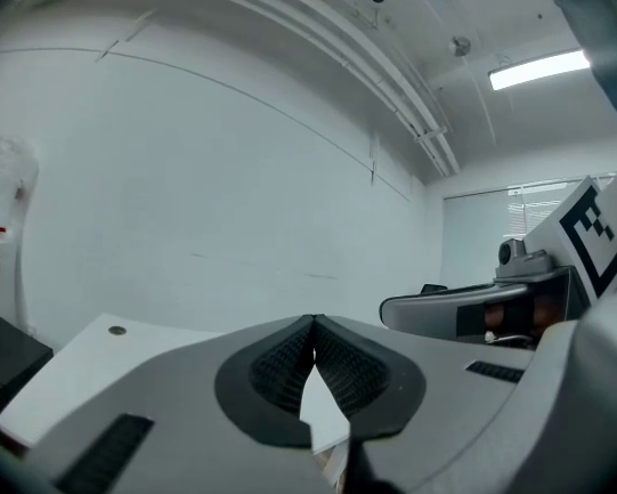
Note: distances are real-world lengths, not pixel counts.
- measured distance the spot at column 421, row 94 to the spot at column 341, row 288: 2.45m
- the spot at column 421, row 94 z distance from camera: 1.40m
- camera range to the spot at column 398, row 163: 1.87m
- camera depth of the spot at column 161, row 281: 0.72m
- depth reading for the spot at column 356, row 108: 1.47m
